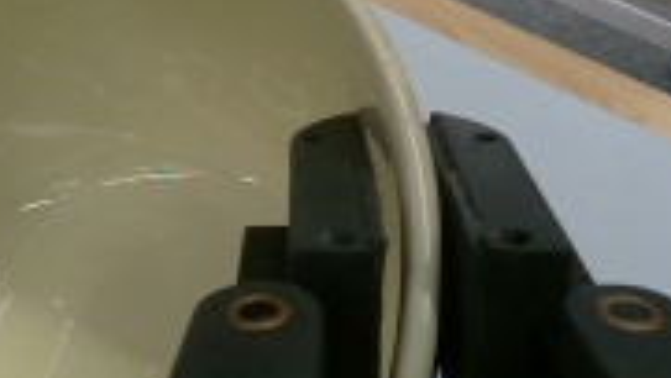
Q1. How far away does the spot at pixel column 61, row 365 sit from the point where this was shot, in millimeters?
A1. 166 mm.

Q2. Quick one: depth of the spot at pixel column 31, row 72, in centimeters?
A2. 15.9 cm.

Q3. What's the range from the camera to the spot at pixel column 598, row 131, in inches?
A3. 16.3 in.

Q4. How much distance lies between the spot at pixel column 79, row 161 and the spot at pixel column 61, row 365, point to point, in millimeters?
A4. 42 mm.

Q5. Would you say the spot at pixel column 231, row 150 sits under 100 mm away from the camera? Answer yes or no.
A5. No.

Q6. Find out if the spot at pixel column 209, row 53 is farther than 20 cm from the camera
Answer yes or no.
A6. No.

